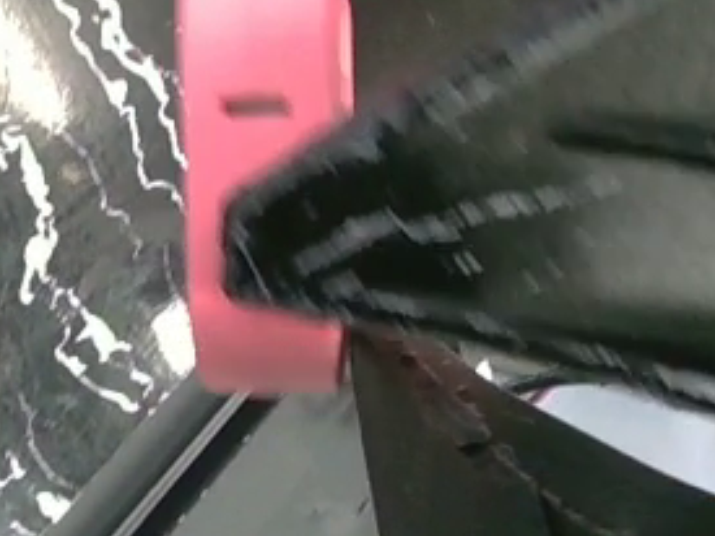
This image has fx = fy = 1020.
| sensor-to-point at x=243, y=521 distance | 39.7 cm |
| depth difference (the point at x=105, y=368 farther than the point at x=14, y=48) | 5.1 cm |
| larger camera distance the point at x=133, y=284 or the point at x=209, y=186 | The point at x=133, y=284 |
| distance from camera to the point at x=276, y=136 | 10.9 cm |
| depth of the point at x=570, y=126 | 9.9 cm |
